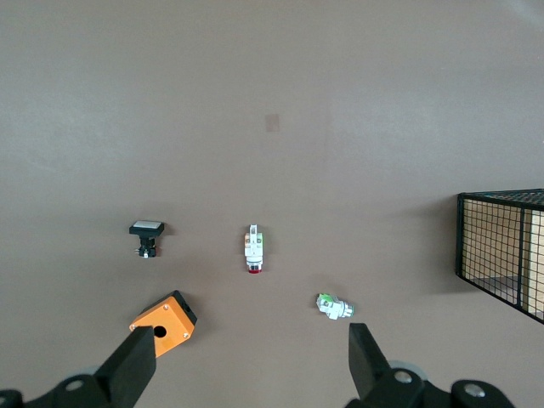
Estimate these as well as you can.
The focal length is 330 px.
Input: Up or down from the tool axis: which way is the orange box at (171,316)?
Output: Down
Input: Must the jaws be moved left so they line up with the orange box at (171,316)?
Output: Yes
